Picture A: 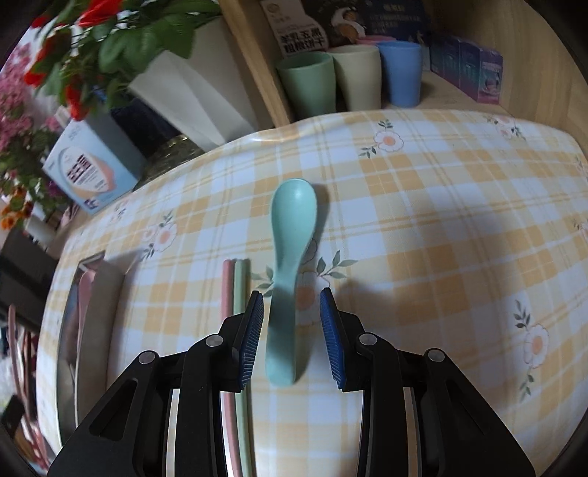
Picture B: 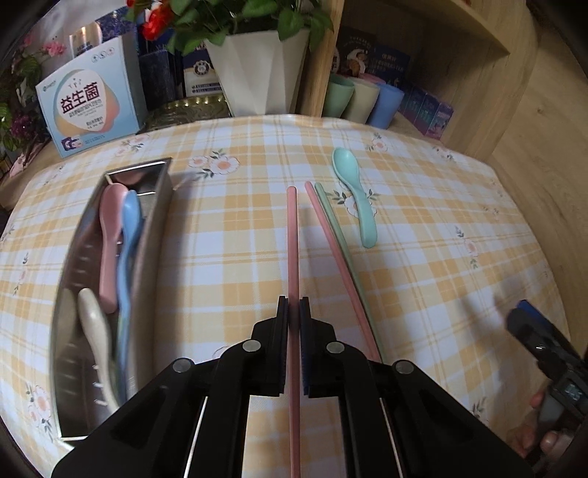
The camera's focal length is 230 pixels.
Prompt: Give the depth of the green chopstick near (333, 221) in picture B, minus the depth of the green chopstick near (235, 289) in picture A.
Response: 0.071m

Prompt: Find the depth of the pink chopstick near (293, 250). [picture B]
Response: 0.152m

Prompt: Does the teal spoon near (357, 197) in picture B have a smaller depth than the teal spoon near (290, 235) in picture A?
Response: nope

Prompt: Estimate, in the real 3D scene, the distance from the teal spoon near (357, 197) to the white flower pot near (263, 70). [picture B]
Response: 0.241m

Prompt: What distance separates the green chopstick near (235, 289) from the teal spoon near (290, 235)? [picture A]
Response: 0.057m

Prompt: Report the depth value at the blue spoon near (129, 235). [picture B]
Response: 0.174m

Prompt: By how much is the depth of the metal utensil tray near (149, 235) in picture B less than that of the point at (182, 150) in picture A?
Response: 0.264m

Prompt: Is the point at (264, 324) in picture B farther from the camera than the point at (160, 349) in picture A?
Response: nope

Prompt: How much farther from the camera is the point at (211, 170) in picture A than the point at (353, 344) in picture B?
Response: 0.095m

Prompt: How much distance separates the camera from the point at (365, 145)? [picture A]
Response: 0.205m

